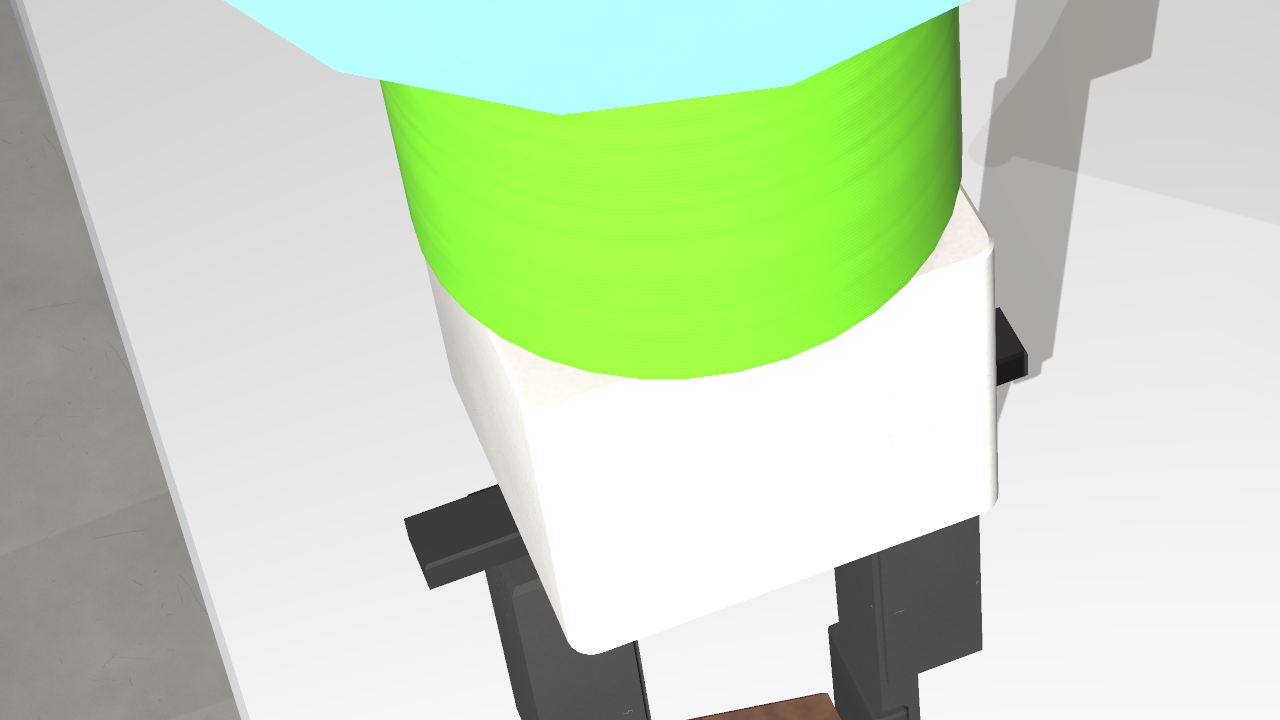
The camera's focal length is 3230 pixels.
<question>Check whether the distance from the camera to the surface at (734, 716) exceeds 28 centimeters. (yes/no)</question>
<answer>Yes.</answer>
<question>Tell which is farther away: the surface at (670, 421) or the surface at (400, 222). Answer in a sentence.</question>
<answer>Of the surface at (670, 421) and the surface at (400, 222), the one farther from the camera is the surface at (400, 222).</answer>
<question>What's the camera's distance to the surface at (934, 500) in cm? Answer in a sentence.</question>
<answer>The depth of the surface at (934, 500) is 45.3 centimeters.</answer>
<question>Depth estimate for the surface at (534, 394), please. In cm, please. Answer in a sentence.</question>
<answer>In this image, the depth of the surface at (534, 394) is roughly 41.0 centimeters.</answer>
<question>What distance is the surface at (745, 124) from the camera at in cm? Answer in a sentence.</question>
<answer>The image puts the surface at (745, 124) at a depth of 37.2 centimeters.</answer>
